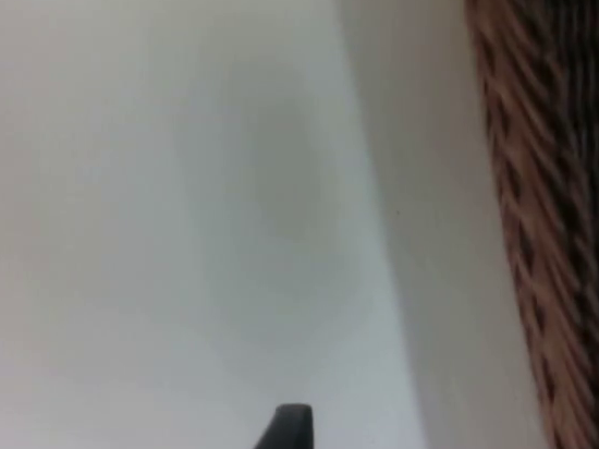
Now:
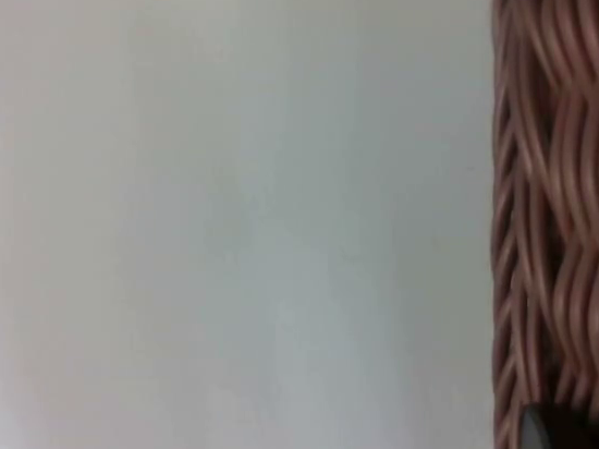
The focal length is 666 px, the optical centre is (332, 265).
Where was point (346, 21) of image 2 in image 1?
out of view
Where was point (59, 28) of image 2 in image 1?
out of view
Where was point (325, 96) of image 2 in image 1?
out of view
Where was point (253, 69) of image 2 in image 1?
out of view
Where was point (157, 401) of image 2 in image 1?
[344, 234]
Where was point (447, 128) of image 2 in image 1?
out of view
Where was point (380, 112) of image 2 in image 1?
out of view
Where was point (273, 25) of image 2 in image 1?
out of view
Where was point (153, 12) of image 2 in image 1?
out of view
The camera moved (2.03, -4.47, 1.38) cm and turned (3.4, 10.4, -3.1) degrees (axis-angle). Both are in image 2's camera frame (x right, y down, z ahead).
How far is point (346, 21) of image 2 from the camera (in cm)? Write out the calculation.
Same point in image 1: out of view, so can't triangulate
Depth by eye ≈ 26.7 cm
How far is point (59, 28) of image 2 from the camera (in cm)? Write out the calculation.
Same point in image 1: out of view, so can't triangulate
Depth by eye ≈ 21.9 cm
